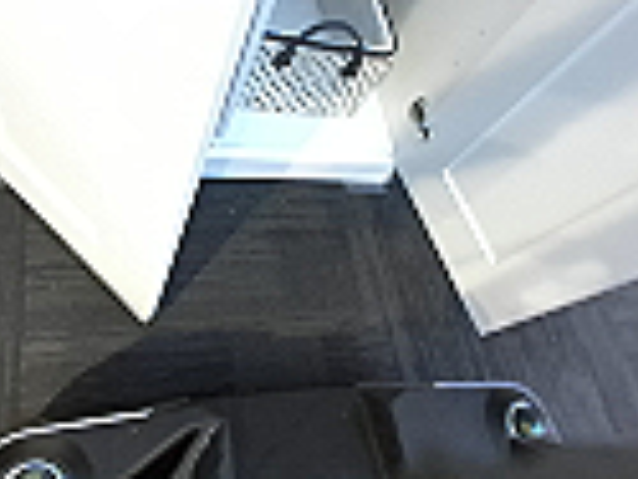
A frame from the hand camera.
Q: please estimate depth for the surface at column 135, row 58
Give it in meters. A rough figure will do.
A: 0.30
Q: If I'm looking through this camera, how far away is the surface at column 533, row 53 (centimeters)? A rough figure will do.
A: 72
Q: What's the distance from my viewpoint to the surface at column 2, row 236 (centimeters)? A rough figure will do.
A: 66
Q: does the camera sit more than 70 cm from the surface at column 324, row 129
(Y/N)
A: Y
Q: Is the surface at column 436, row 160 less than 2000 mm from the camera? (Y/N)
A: Y
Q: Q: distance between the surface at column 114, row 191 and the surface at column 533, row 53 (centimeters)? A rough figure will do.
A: 63
